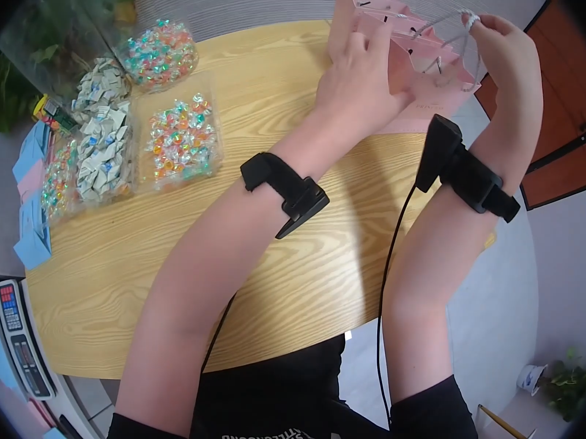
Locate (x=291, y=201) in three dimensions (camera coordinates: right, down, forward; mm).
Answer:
(-1, -14, 176)

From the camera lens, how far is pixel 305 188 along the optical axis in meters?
0.178

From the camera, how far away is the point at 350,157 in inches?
12.01

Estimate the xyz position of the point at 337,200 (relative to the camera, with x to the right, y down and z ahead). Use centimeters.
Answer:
(5.9, -2.5, 29.2)

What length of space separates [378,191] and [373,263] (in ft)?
0.327

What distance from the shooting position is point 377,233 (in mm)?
287

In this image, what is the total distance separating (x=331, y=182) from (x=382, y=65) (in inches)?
6.52

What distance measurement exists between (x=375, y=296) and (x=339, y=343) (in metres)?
0.200

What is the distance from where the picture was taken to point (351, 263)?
279mm

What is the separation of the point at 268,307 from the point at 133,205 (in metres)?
0.239

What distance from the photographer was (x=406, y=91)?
8.22 inches

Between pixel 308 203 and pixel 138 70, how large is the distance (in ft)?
1.211

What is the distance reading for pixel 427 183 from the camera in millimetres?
181

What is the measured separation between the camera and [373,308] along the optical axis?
0.269m

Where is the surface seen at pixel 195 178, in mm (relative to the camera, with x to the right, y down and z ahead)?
(-132, -56, 285)

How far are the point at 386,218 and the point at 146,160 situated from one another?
1.194 feet

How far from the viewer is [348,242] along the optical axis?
0.283 m

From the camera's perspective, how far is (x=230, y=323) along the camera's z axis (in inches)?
10.09
